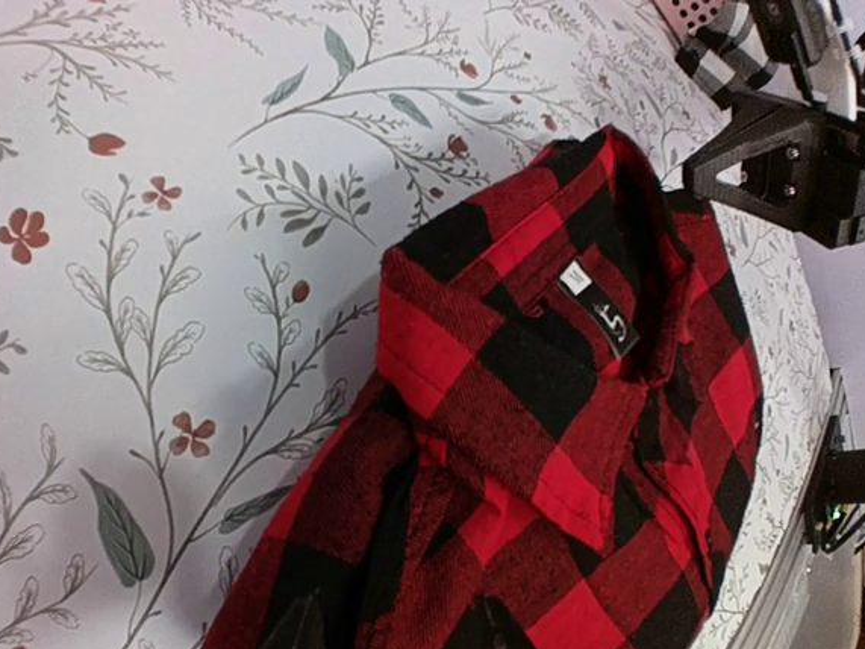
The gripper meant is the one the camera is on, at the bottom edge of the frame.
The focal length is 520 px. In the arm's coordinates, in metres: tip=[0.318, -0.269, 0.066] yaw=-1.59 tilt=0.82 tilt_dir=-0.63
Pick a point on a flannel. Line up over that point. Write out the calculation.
Flannel: at (527, 478)
Where the gripper would land: (356, 597)
Gap right in the image: about 0.048 m
Gap up in the image: about 0.027 m
Image right, in the arm's axes = (cos(yaw), sin(yaw)) = (cos(-1.59), sin(-1.59)) = (-0.019, -1.000)
Image up, in the arm's axes = (-sin(yaw), cos(yaw)) = (1.000, -0.019)
Move = gap right * image right + gap up * image up = 0.048 * (-0.019, -1.000) + 0.027 * (1.000, -0.019) = (0.026, -0.049) m
New position = tip + move = (0.318, -0.269) + (0.026, -0.049) = (0.344, -0.318) m
Distance to move = sqrt(0.026^2 + (-0.049)^2) = 0.055 m
Lined up before moving (within 0.02 m)? 0.055 >= 0.02, so no
